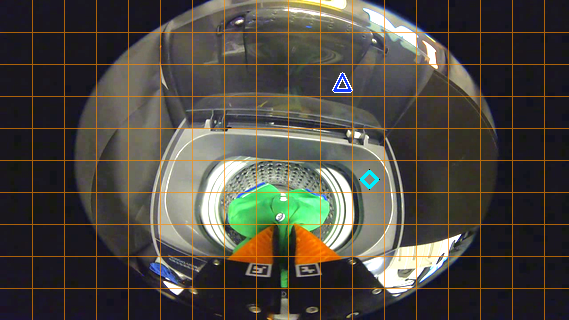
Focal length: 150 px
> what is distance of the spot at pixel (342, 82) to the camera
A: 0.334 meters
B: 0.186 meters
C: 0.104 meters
B
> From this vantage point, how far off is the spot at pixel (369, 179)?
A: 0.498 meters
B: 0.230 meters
B
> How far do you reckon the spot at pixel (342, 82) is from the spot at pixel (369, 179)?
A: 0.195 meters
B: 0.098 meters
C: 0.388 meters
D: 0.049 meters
A
